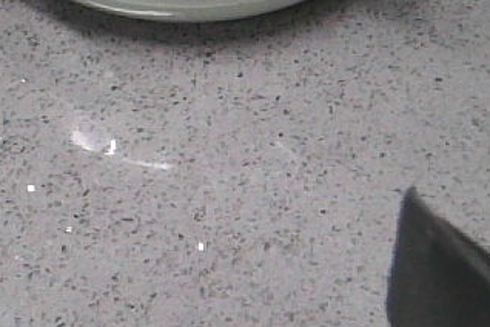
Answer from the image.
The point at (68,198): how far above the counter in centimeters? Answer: 0.0cm.
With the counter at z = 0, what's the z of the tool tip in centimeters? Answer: 17.3cm.
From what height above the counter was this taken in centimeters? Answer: 28.8cm.
